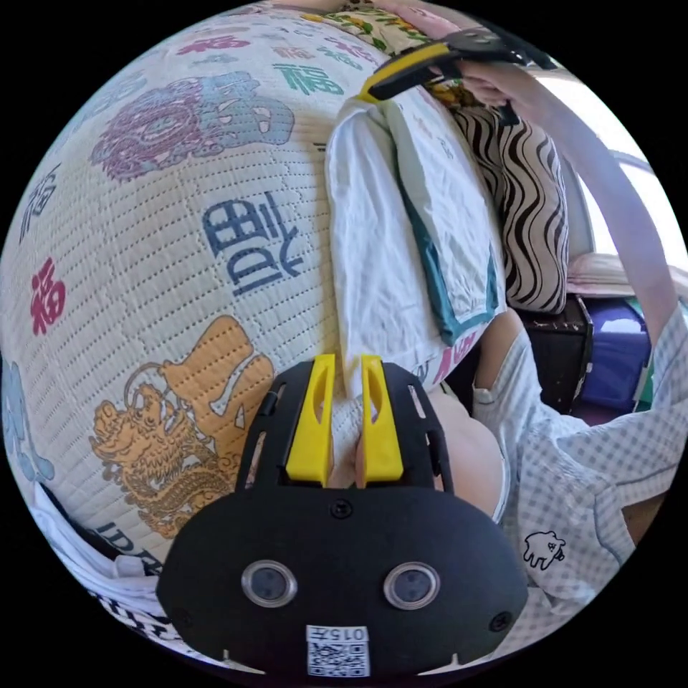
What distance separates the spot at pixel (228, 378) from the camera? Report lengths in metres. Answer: approximately 0.146 metres
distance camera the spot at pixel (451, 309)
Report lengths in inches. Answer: approximately 13.4 inches
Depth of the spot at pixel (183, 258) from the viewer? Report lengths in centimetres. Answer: approximately 11.3 centimetres
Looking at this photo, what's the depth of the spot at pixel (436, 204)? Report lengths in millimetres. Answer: approximately 278 millimetres
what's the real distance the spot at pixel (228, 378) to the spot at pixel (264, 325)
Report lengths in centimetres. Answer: approximately 5.4 centimetres
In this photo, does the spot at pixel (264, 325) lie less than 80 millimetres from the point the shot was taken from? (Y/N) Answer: N
